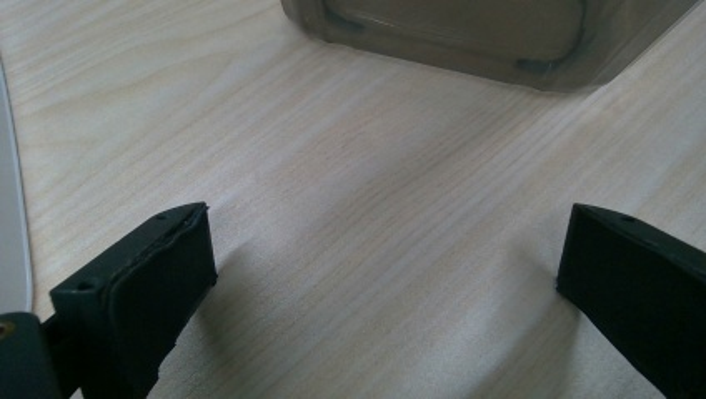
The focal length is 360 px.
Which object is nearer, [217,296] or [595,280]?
[595,280]

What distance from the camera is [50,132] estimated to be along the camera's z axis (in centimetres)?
12.1

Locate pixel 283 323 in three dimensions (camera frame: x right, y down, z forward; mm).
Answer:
(-19, 33, 97)

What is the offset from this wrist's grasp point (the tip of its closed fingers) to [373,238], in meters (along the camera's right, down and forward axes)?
(-0.004, 0.004, -0.007)

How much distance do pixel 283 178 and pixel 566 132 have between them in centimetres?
9.7

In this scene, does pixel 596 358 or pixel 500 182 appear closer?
pixel 596 358

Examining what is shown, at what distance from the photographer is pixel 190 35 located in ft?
0.46

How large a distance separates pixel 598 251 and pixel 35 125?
171 mm

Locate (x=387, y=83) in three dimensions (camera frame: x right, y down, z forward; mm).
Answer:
(12, -42, 131)

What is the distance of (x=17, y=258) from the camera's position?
10.2 cm

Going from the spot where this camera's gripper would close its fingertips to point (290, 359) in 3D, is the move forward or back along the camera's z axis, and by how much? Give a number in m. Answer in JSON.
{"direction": "back", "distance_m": 0.021}

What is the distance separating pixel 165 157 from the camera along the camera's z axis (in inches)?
4.62

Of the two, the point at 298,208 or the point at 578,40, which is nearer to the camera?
the point at 298,208

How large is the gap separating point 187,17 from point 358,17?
0.228ft

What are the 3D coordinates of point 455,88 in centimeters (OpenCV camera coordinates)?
(3.7, -4.0, 13.1)

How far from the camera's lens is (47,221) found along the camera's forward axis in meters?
0.11

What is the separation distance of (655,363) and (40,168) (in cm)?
16.9

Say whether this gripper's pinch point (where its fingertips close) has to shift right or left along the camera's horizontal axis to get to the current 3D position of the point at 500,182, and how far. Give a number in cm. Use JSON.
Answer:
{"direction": "right", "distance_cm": 3.7}

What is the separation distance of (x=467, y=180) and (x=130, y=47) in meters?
0.14

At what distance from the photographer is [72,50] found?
137mm

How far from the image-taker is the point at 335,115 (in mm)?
125

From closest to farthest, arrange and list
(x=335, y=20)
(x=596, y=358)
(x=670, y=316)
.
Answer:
(x=670, y=316), (x=596, y=358), (x=335, y=20)

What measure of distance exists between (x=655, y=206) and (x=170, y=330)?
139 mm

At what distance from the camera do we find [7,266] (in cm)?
10.1

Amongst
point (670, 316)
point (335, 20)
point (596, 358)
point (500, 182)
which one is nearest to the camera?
point (670, 316)

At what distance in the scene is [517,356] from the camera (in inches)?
3.69

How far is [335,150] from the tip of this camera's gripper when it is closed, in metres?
0.03
